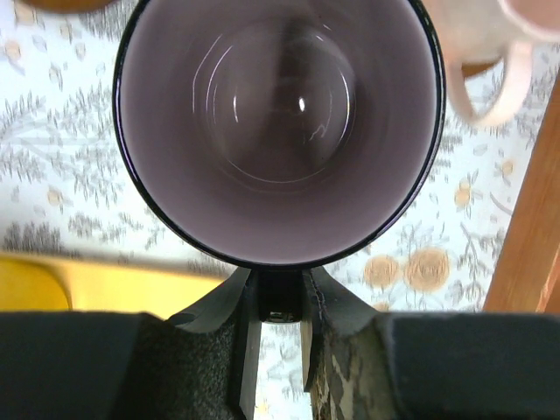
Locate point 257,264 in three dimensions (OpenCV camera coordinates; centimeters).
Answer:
(-0.8, 1.5, 10.2)

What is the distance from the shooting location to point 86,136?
23.3 cm

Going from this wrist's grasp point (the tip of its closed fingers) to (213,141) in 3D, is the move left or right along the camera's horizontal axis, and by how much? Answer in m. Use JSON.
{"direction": "left", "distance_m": 0.026}

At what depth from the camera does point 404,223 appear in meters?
0.273

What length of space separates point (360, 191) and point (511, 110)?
0.380 ft

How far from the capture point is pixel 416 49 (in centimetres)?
9.0

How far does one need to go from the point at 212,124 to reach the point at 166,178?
37 millimetres

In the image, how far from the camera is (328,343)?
3.02 inches

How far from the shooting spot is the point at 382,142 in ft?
0.378

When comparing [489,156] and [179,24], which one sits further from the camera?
[489,156]

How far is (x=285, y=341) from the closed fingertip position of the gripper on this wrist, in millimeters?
164

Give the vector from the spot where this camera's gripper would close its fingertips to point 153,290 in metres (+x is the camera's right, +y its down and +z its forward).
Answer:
(-0.098, 0.039, 0.111)

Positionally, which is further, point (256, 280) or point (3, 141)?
point (3, 141)

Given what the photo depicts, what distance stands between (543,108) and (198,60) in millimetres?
276

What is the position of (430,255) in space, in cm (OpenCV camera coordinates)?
(12.2, 3.5, 28.2)

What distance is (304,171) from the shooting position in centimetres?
13.9

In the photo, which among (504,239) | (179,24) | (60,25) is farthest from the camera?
(504,239)

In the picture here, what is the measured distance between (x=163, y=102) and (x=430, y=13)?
16.5 centimetres

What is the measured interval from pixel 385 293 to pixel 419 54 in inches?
9.03

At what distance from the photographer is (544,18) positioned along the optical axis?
0.152m

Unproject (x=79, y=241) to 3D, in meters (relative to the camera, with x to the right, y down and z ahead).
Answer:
(-0.150, 0.021, 0.250)

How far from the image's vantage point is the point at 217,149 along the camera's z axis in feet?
0.436

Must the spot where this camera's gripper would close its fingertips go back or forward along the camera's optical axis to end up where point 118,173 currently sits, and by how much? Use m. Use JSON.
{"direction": "forward", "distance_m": 0.092}

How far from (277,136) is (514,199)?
9.36 inches

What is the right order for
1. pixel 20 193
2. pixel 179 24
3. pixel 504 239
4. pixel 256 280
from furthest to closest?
pixel 504 239 > pixel 20 193 > pixel 256 280 > pixel 179 24

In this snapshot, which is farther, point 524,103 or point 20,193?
point 524,103

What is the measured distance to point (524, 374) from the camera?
0.101ft
